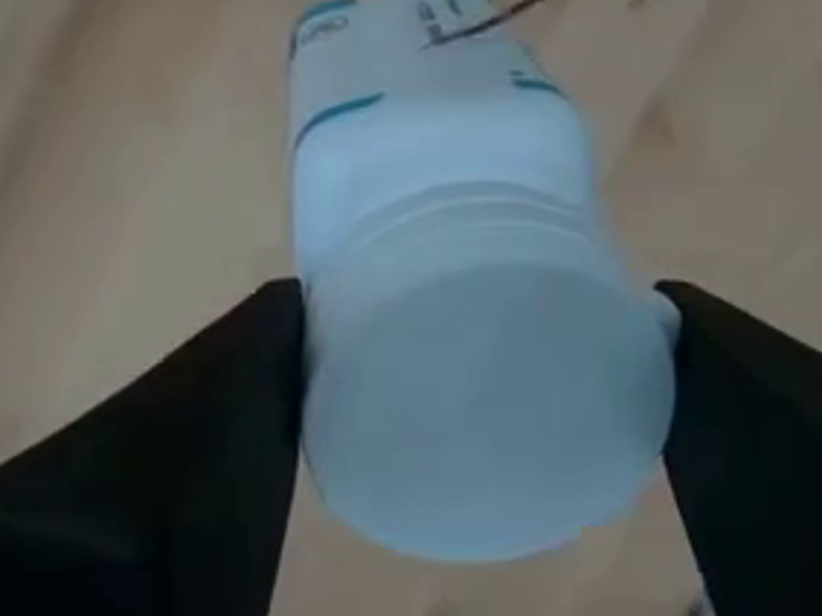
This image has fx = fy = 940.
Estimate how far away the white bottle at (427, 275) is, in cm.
10.4
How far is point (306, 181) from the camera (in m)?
0.116
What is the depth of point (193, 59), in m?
0.295
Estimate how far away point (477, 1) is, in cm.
15.7
